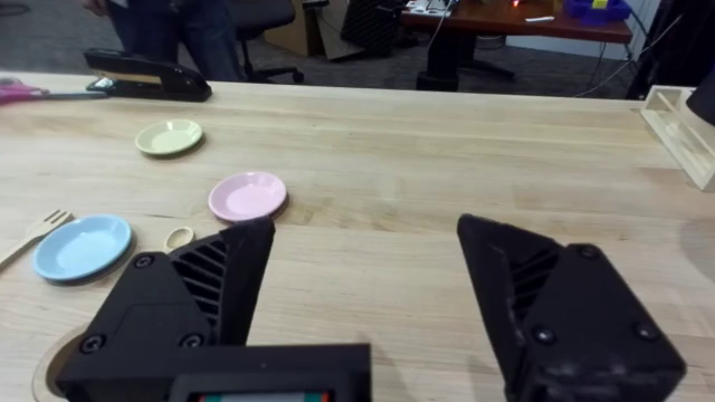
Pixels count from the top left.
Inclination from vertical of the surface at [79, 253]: 89 degrees
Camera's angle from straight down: 49 degrees
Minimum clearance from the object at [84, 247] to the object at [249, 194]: 72 millimeters
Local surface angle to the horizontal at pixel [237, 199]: 4 degrees
